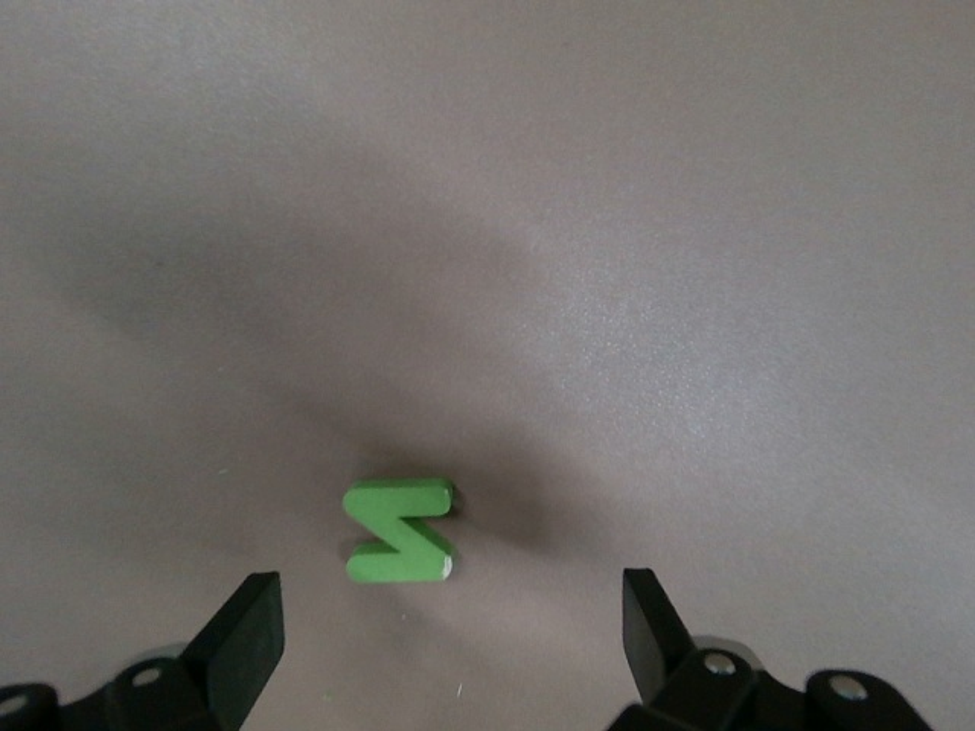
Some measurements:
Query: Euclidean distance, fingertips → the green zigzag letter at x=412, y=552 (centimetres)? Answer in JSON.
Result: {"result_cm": 1.7}
